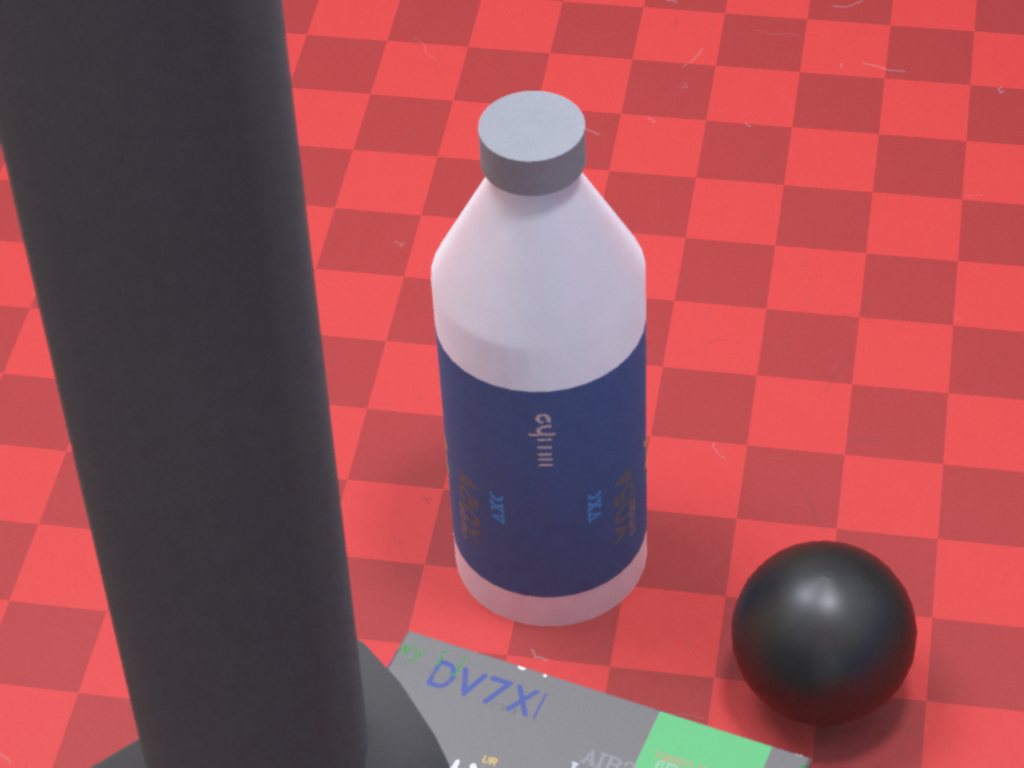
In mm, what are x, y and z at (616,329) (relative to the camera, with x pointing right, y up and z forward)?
(30, 16, 749)

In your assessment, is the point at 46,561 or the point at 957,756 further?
the point at 46,561

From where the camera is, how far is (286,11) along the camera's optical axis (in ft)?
3.478

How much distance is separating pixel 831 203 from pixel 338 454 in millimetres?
216

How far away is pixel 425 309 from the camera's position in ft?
3.076

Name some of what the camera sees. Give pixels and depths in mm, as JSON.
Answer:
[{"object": "ball", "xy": [824, 633], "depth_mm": 765}]

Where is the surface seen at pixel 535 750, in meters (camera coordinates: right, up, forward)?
(0.006, -0.100, 0.706)

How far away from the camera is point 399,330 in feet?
3.054

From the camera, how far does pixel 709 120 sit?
100.3 cm

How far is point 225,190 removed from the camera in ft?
1.382

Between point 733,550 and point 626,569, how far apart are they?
42 mm

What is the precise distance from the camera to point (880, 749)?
0.797 metres

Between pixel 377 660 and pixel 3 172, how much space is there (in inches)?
18.35

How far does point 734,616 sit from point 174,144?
1.366ft

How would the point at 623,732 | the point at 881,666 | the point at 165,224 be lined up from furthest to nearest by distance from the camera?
the point at 881,666, the point at 623,732, the point at 165,224

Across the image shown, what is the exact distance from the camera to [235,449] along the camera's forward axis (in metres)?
0.465

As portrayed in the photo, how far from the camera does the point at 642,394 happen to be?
788 mm

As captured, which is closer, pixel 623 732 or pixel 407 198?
pixel 623 732
